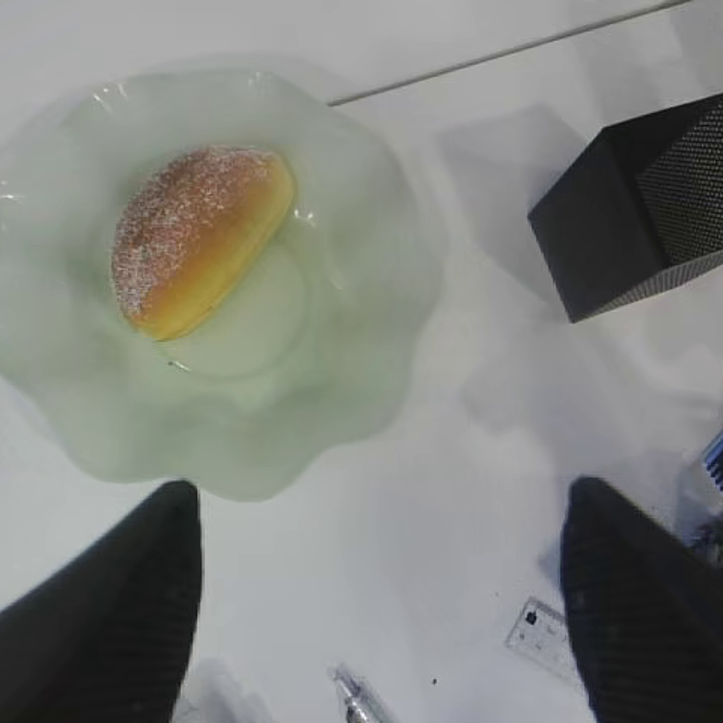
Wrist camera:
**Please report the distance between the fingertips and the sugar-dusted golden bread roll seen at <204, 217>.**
Something like 10.3 inches.

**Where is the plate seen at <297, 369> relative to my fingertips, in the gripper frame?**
Move the gripper 1.7 inches left, 3.6 inches down and 10.7 inches forward.

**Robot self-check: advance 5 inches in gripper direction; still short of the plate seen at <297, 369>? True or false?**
True.

